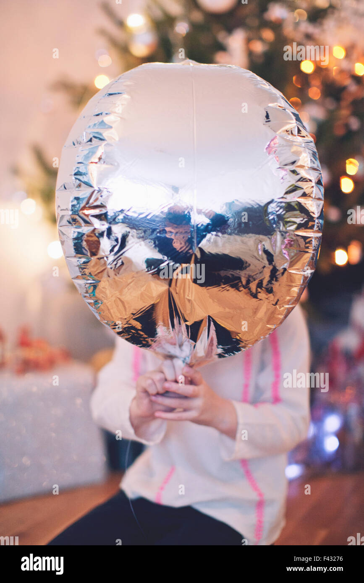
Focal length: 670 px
(1) Hey, how wide's the silver foil balloon near column 189, row 207? Report lengths in inches.
Solution: About 14.5 in.
(2) How far away does the silver foil balloon near column 189, row 207 sit from the point where this was shot? Report lengths in inches.
Solution: About 36.0 in.
